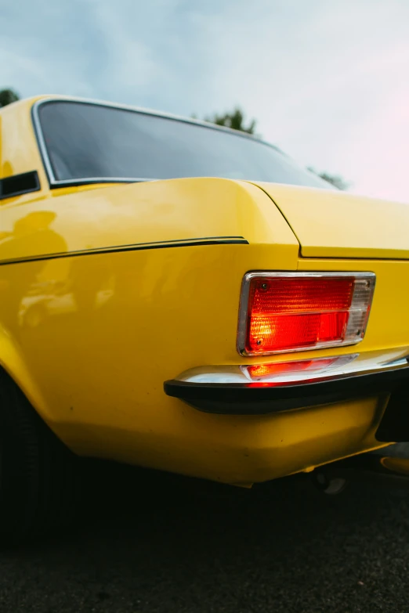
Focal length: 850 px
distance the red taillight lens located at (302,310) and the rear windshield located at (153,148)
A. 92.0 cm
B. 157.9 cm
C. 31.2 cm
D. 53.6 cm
A
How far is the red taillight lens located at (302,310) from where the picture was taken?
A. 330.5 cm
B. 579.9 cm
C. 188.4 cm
C
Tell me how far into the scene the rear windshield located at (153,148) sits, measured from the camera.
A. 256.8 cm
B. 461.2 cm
A
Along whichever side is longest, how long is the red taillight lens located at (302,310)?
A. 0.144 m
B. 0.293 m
B
